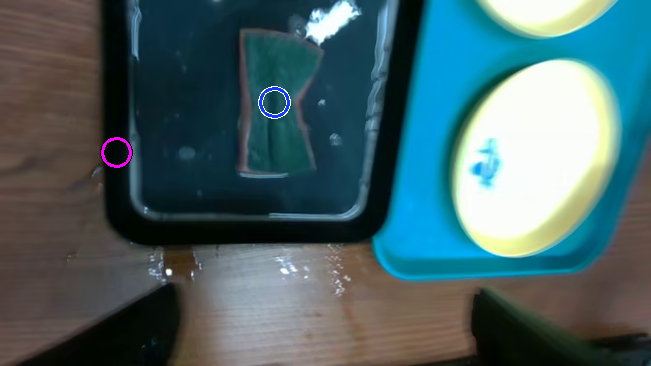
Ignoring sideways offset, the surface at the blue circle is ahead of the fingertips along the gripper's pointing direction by 16.3 centimeters.
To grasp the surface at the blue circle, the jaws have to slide left.
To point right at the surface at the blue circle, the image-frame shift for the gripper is up.
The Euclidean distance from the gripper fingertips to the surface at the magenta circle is 18.6 centimeters.
